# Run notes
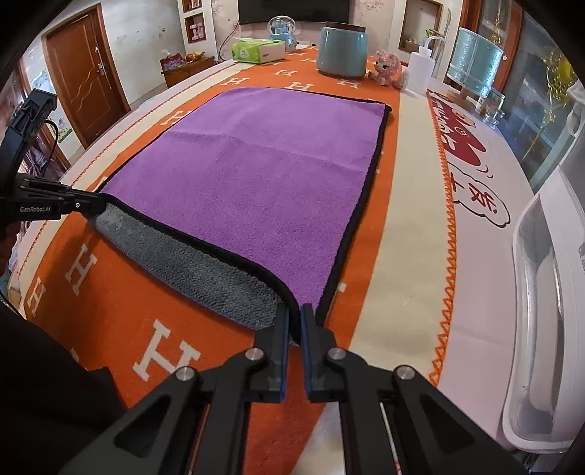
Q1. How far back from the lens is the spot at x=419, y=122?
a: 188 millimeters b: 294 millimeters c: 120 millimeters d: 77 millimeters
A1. b

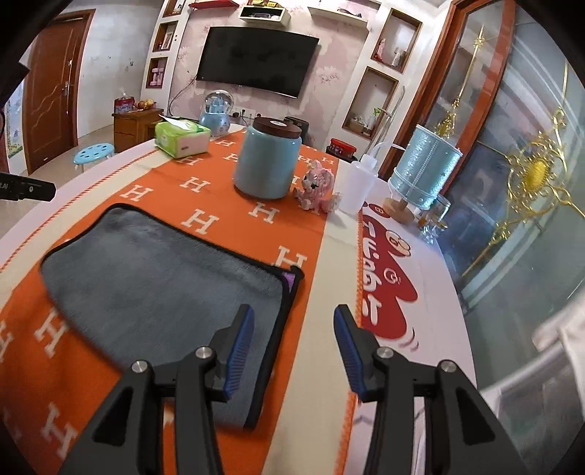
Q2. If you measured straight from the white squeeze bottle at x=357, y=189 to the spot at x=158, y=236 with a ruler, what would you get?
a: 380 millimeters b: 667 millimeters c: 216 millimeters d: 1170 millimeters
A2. a

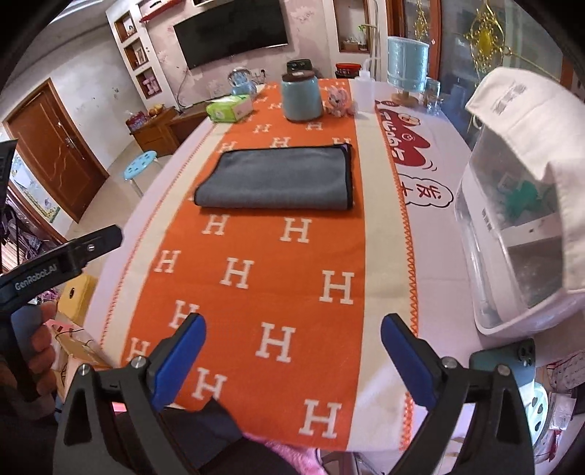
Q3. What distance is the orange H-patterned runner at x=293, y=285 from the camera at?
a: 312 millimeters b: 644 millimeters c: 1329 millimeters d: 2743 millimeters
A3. a

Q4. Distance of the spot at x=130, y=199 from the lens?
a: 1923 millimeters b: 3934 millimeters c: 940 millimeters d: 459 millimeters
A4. a

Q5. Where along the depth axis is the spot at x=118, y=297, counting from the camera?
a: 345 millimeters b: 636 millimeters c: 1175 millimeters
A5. a

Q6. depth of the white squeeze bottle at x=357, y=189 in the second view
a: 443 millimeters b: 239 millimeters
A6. a

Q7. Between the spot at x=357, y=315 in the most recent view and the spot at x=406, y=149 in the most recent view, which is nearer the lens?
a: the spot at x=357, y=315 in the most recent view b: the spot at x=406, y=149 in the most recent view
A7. a

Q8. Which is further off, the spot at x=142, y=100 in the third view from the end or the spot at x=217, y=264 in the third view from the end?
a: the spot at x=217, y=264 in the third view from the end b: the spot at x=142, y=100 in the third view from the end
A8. b

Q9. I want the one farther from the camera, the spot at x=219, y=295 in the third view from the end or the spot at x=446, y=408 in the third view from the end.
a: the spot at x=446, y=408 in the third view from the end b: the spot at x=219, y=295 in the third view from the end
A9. b

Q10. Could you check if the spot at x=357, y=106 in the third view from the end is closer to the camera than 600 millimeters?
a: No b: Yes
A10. b

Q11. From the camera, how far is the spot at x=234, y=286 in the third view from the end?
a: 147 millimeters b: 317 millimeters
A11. a

